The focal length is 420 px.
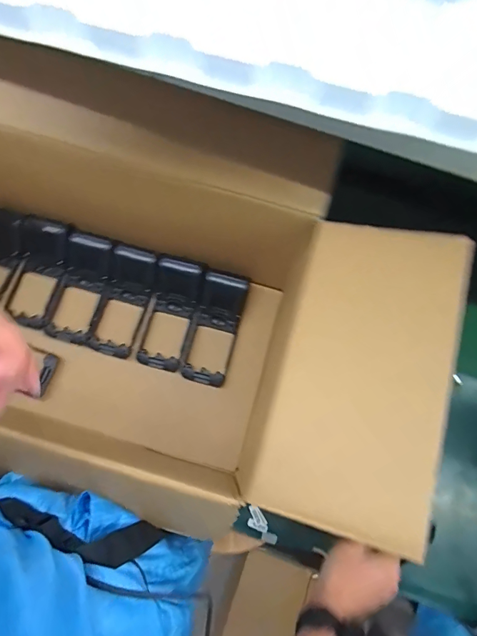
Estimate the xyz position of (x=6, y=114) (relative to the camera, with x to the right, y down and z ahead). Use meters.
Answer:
(-0.268, -0.235, 0.483)

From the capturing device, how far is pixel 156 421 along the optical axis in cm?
80.1

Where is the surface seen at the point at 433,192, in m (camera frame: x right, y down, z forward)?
(0.337, -0.216, 0.719)

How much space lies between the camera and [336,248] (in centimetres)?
44.9

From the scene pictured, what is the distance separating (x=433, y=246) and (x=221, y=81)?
26.9 cm

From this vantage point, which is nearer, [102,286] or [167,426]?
[102,286]

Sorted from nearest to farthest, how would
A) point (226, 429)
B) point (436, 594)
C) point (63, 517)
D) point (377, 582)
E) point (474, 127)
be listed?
1. point (474, 127)
2. point (63, 517)
3. point (377, 582)
4. point (436, 594)
5. point (226, 429)

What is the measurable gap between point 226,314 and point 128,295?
16.9cm

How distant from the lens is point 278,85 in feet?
0.888

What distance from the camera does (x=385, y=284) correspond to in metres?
0.424

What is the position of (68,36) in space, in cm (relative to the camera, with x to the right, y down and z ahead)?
(-11.5, -18.9, 28.0)

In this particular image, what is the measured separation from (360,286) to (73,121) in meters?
0.379

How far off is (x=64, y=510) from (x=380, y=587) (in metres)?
0.377

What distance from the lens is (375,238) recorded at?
44.1 centimetres

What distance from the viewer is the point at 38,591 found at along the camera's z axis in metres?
0.293

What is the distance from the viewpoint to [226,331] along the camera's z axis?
679 mm

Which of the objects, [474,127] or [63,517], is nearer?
[474,127]

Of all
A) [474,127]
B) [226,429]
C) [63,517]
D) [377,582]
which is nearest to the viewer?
[474,127]

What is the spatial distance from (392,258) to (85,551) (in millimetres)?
407

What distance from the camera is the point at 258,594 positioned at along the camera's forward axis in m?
1.030

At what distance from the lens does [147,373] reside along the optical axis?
842mm
